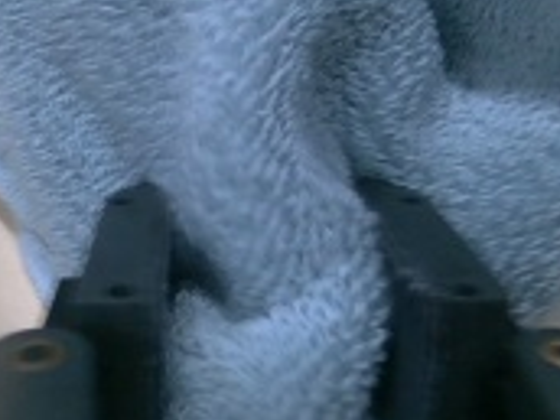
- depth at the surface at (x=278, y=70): 8.5 cm.
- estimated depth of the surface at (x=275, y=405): 7.6 cm.
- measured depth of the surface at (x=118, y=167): 10.0 cm.
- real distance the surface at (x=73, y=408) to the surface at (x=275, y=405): 2.4 cm.
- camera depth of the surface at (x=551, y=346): 7.3 cm.
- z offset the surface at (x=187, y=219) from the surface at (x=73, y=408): 2.8 cm.
